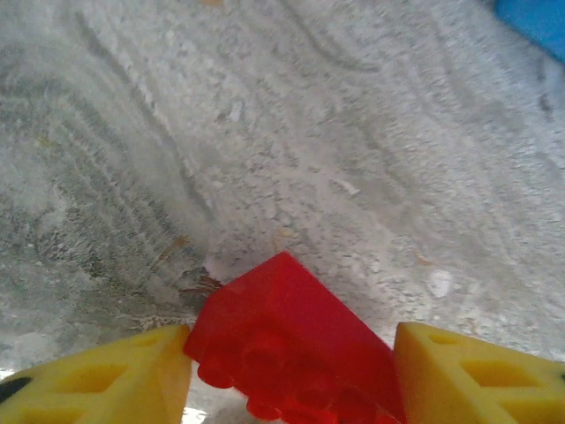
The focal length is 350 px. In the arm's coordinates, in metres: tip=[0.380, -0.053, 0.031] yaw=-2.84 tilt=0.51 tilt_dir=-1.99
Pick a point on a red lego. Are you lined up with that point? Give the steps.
Red lego: at (291, 340)
Spot straight below the gripper: (291, 342)
Error right in the picture ≈ -0.005 m
Error up in the picture ≈ 0.008 m
Picture right, in the arm's axes = (cos(yaw), sin(yaw)) = (cos(-2.84), sin(-2.84)) = (-0.955, -0.297)
Picture up, in the arm's axes = (-sin(yaw), cos(yaw)) = (0.297, -0.955)
Move = error right × picture right + error up × picture up = -0.005 × (-0.955, -0.297) + 0.008 × (0.297, -0.955) = (0.007, -0.006) m
Target = tip + move = (0.380, -0.053) + (0.007, -0.006) = (0.387, -0.059) m
Length of the move = √(0.007² + (-0.006)²) = 0.009 m
Lined up (within 0.02 m)? 0.009 < 0.02, so yes
